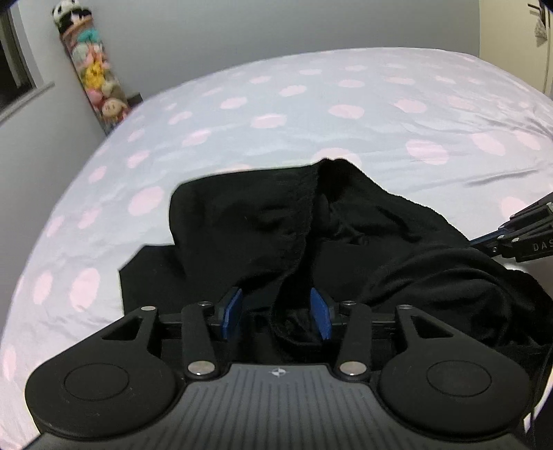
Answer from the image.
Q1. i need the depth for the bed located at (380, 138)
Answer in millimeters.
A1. Roughly 354 mm from the viewpoint.

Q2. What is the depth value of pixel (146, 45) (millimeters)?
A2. Pixel (146, 45) sits about 1255 mm away.

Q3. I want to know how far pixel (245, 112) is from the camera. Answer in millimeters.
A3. It's 513 mm away.

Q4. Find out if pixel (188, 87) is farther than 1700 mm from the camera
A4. no

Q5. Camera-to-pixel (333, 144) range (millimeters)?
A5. Somewhere near 364 mm.

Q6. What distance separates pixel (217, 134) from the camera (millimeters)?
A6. 466 mm, roughly.

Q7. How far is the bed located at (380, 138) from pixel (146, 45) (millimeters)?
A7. About 1792 mm apart.

